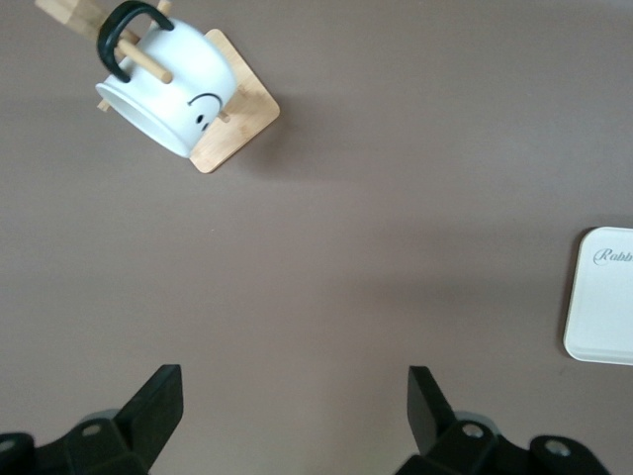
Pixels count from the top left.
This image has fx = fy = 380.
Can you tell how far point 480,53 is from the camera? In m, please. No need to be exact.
0.57 metres

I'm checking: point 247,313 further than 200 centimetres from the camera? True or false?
False

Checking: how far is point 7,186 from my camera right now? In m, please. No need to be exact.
0.64 metres

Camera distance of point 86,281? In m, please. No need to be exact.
0.65 metres

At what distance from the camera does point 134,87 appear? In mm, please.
309 millimetres

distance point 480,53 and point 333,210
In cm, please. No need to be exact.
32 centimetres

